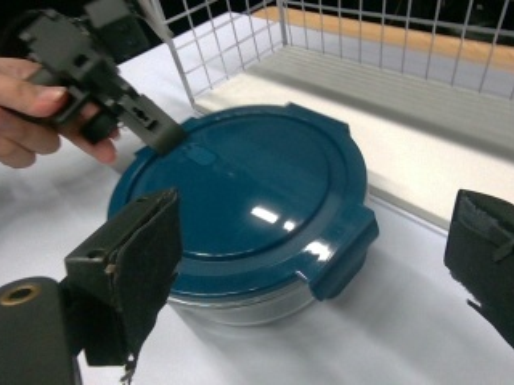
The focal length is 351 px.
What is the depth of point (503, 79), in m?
0.336
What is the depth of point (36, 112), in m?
0.225
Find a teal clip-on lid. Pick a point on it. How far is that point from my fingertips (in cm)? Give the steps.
Where the fingertips would meet: at (306, 212), depth ≈ 11.2 cm
Teal clip-on lid: at (249, 188), depth ≈ 19.0 cm
Ahead = object depth − fingertip depth = 19.0 − 11.2 = 7.8 cm
Right of the fingertips ≈ -2.5 cm
Down from the fingertips ≈ -0.9 cm
Distance = √(ahead² + right² + down²) = √(7.8² + (-2.5)² + (-0.9)²) = 8.2 cm
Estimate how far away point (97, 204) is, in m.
0.300
